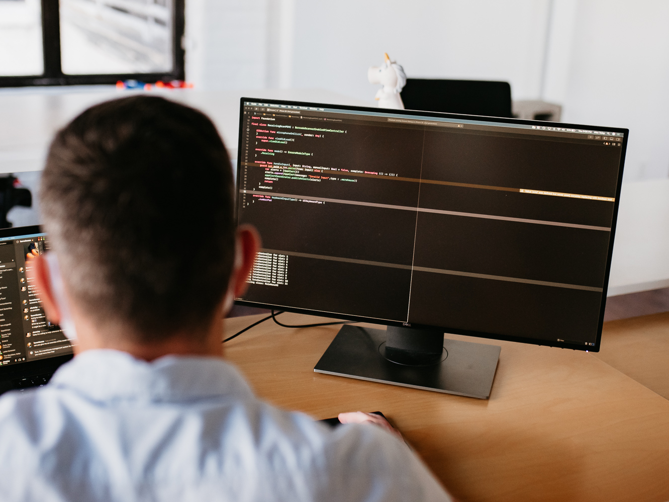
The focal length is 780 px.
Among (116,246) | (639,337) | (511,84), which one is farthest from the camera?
(511,84)

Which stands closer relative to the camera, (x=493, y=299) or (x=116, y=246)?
(x=116, y=246)

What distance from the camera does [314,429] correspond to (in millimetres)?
620

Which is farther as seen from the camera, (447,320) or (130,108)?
(447,320)

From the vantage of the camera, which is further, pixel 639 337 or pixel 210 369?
pixel 639 337

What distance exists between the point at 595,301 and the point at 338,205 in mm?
443

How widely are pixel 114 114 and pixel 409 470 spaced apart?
0.38m

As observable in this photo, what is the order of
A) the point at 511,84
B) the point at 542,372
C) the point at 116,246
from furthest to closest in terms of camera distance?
the point at 511,84, the point at 542,372, the point at 116,246

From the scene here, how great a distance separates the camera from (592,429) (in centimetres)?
123

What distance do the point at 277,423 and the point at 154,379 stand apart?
102mm

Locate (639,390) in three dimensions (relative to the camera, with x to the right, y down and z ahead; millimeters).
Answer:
(522, 239, 1358)

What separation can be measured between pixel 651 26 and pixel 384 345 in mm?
4124

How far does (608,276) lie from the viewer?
1.25m

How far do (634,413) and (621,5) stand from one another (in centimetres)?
401

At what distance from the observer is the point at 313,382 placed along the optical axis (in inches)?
52.1

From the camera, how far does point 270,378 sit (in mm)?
1333

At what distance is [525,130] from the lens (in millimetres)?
1237

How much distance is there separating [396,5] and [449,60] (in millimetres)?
471

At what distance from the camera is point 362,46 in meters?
4.08

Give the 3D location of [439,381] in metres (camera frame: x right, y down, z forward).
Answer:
(0.18, 0.22, 1.33)

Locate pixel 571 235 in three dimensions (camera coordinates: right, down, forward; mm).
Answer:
(378, -25, 1259)

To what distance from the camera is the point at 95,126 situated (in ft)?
2.06

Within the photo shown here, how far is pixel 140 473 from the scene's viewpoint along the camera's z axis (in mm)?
561
